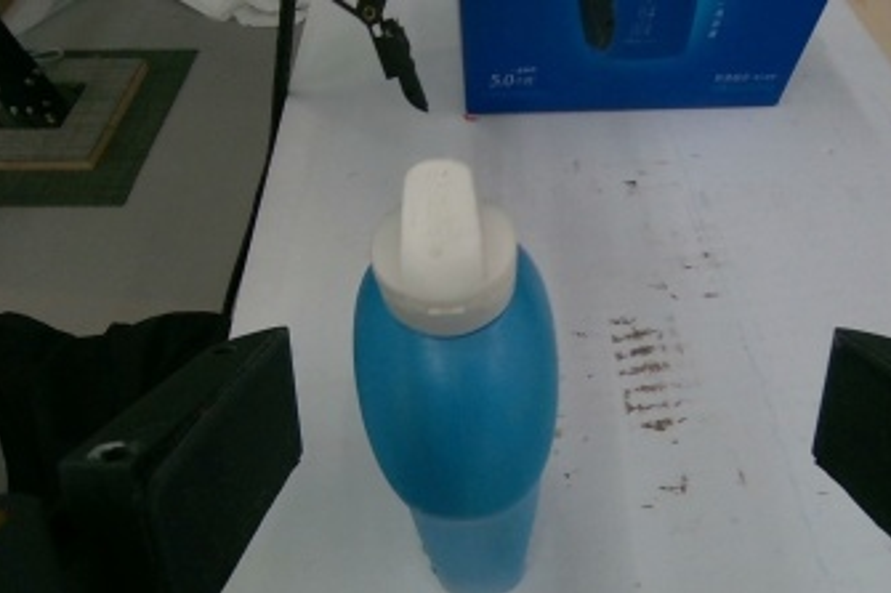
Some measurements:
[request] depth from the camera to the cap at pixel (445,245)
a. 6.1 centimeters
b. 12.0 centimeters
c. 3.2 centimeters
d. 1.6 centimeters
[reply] b
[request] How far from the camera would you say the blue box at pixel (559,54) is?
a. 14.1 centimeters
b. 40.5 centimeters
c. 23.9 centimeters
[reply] b
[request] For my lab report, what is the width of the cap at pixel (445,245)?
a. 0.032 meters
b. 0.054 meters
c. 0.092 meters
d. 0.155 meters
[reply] a
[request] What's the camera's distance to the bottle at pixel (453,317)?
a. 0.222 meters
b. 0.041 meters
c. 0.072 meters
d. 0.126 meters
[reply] d
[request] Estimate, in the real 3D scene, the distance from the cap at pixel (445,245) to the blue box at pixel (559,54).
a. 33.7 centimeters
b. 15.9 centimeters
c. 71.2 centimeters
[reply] a
